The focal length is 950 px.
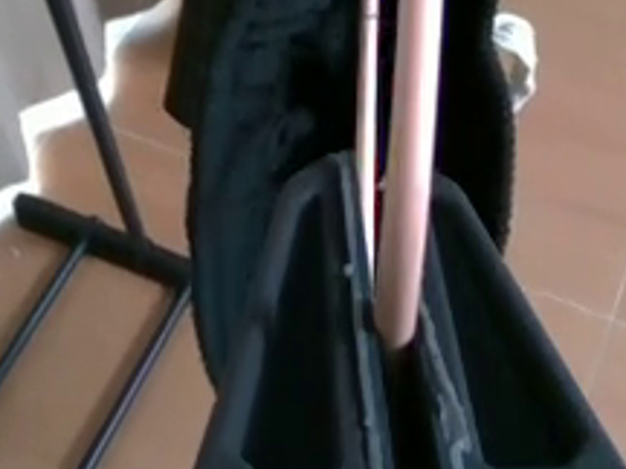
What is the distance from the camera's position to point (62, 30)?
2.853ft

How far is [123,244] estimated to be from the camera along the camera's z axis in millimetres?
1244

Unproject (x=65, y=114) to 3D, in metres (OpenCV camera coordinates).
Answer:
(-0.356, -0.173, 1.349)

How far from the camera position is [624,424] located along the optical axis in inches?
46.25

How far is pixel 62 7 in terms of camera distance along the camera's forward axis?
2.770 ft

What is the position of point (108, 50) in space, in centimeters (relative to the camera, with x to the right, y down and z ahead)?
(-30.5, -27.4, 139.9)

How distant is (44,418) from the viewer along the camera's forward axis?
1.146 m

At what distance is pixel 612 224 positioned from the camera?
1.328 metres

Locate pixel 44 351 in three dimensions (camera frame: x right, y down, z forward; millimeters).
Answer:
(-340, 148, 1192)

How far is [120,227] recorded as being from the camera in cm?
127.6

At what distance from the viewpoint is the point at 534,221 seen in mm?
1331

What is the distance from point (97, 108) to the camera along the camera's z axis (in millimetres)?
967
